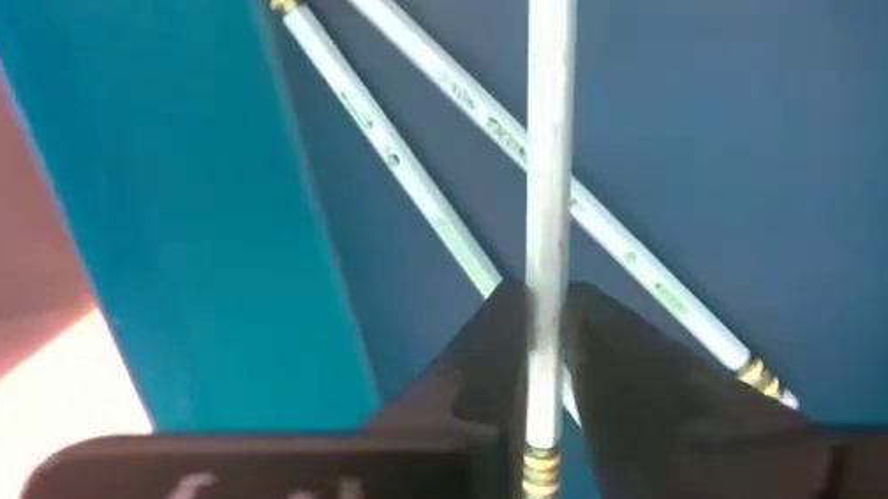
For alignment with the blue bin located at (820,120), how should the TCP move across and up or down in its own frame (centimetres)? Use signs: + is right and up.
+6.5, +3.0

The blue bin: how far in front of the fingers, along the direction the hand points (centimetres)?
3.5

